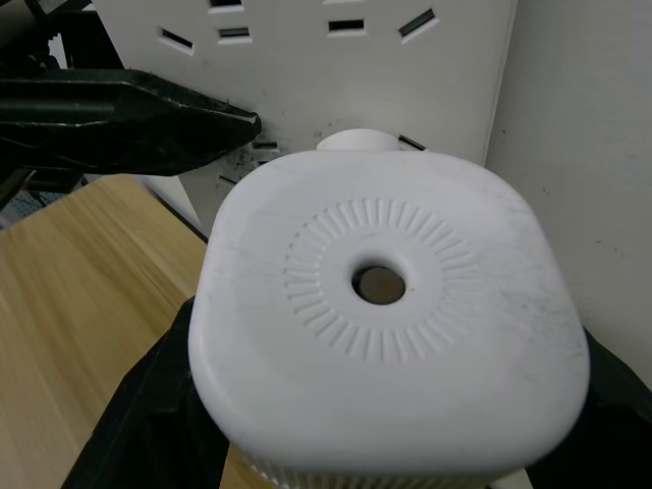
Based on this photo, what's the distance between pixel (170, 134) and pixel (299, 75)? (Unit: inches) Just the number.
1.4
If you stretched a string from pixel (354, 54) straight to pixel (389, 282), how long would it be? (Unit: inches) Just the number.
2.1
camera to pixel (389, 282) longer than camera to pixel (170, 134)?
No.
Would you say pixel (354, 54) lies more than 7 inches from where the camera is?
No.
